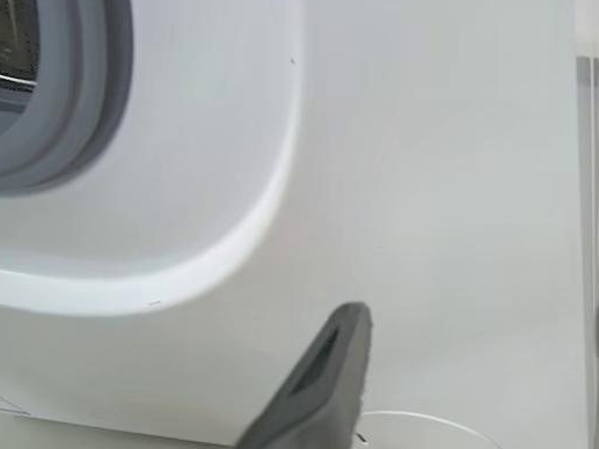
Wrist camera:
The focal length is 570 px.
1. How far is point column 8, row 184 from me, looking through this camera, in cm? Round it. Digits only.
34
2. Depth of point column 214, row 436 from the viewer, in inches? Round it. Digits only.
20
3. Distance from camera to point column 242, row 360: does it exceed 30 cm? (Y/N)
Y.
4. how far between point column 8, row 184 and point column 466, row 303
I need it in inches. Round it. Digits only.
10
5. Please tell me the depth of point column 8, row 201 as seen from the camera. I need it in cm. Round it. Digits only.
36
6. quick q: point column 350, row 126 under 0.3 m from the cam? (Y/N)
Y.
